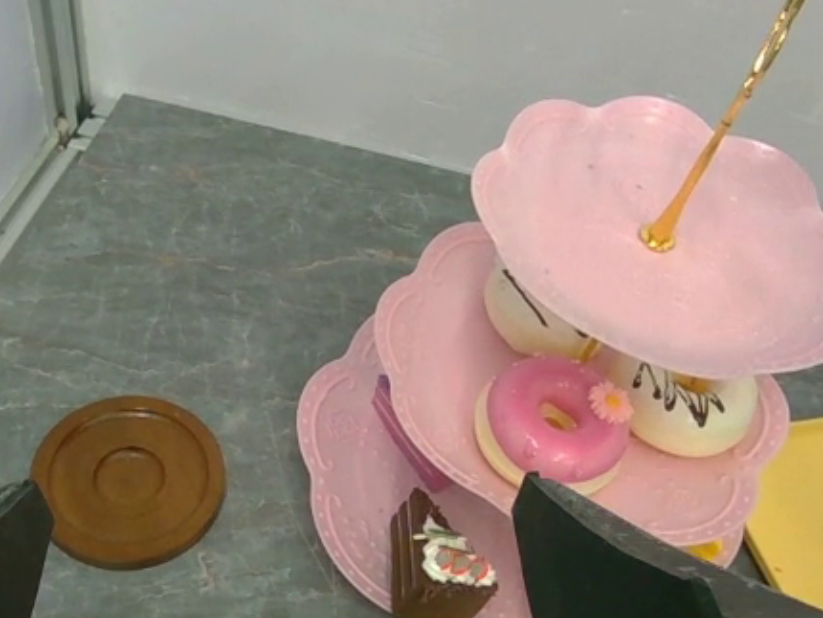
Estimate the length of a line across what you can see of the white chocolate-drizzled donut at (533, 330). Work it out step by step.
Real span ≈ 5.7 cm
Edge pixels: (484, 287), (568, 357)
Apparent span = √((568 − 484)² + (357 − 287)²) = 109 px
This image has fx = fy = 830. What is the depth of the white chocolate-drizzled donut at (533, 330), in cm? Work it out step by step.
Distance from the camera = focal length × real span / apparent span = 830 × 5.7 / 109 = 43.4 cm
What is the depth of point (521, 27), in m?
0.584
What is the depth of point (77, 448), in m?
0.480
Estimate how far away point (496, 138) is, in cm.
65.2
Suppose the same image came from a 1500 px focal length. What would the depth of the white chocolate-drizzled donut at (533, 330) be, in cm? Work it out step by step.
Distance from the camera = focal length × real span / apparent span = 1500 × 5.7 / 109 = 78.4 cm
